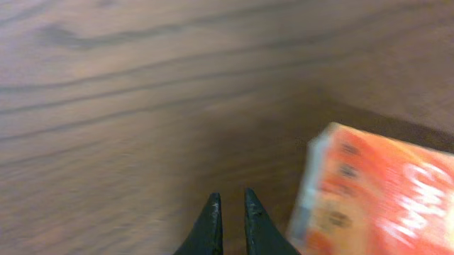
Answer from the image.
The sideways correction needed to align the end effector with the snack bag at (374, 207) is 53 millimeters to the right.
